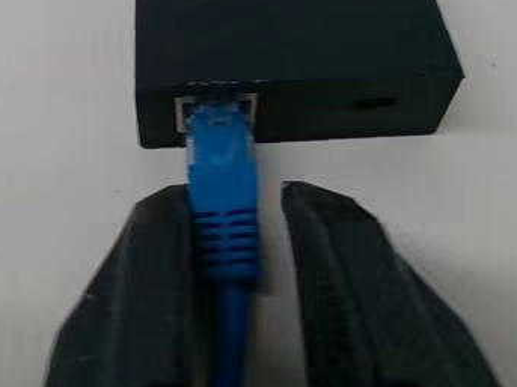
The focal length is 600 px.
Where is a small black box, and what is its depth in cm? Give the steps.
Position in the image: (306, 14)
Endpoints: (136, 35), (441, 20)
Size in the image = sqrt((441 - 136)^2 + (35 - 20)^2) = 305 px
Physical size: about 5.3 cm
Distance = focal length * physical size / size in the image = 600 * 5.3 / 305 = 10.4 cm
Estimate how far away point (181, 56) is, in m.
0.10
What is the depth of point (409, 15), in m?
0.10
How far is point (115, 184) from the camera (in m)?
0.11
